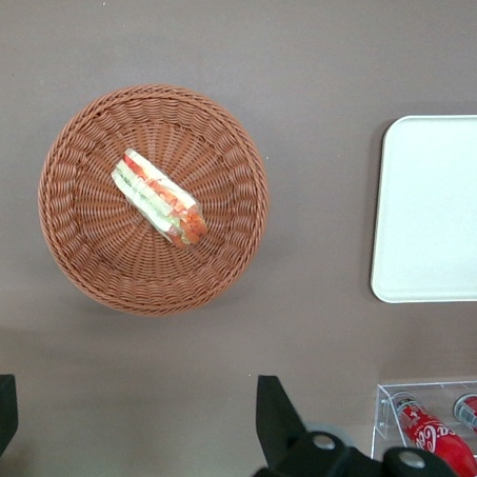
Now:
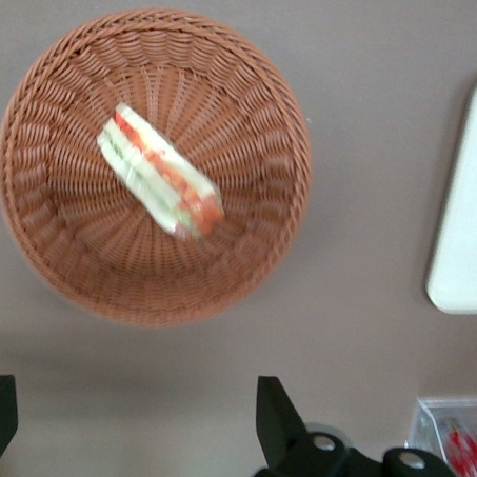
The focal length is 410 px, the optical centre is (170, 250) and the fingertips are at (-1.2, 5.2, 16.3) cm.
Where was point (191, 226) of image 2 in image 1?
[181, 229]
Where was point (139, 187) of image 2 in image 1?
[143, 204]
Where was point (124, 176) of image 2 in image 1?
[132, 198]
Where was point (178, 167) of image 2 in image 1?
[170, 189]
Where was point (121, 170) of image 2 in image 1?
[130, 193]
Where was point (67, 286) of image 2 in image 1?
[88, 286]
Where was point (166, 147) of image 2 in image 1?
[162, 176]
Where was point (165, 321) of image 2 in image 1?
[164, 312]
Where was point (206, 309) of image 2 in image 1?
[196, 301]
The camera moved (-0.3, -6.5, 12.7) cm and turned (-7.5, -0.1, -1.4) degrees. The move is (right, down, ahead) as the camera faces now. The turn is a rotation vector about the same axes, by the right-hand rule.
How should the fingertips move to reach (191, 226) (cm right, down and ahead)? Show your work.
Same point in image 1: (181, 229)
Lens distortion: small
Without the rotation = (181, 229) rotated by (7.5, 0.1, 1.4) degrees = (183, 175)
Disparity in y = 175 - 226 = -51 px
Pixels from centre = 175 - 250 = -75 px
Depth = (focal length * move down - pixels from centre * move ahead) / disparity = (410 * (-6.5) - (-75) * 12.7) / (-51) = (-2665 - (-952.5)) / (-51) = -1712.5 / (-51) = 33.6 cm
Right of the camera = (x - centre x) * depth / focal length = (191 - 170) * 33.6 / 410 = 1.7 cm
Down from the camera = (y - centre y) * depth / focal length = (226 - 250) * 33.6 / 410 = -2.0 cm
From the fingertips = (right, down, depth) - fingertips = (1.7, -2.0, 33.6) - (-1.2, 5.2, 16.3) = (2.9, -7.2, 17.3) cm
Between the fingers? no
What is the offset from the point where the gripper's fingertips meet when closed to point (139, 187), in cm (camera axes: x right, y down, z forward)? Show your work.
Same point in image 1: (143, 204)
Lens distortion: small
Without the rotation = (143, 204) rotated by (7.5, 0.1, 1.4) degrees = (145, 148)
Disparity in y = 148 - 187 = -39 px
Pixels from centre = 148 - 250 = -102 px
Depth = (focal length * move down - pixels from centre * move ahead) / disparity = (410 * (-6.5) - (-102) * 12.7) / (-39) = (-2665 - (-1295.4)) / (-39) = -1369.6 / (-39) = 35.1 cm
Right of the camera = (x - centre x) * depth / focal length = (139 - 170) * 35.1 / 410 = -2.7 cm
Down from the camera = (y - centre y) * depth / focal length = (187 - 250) * 35.1 / 410 = -5.4 cm
From the fingertips = (right, down, depth) - fingertips = (-2.7, -5.4, 35.1) - (-1.2, 5.2, 16.3) = (-1.5, -10.6, 18.8) cm
Between the fingers? no
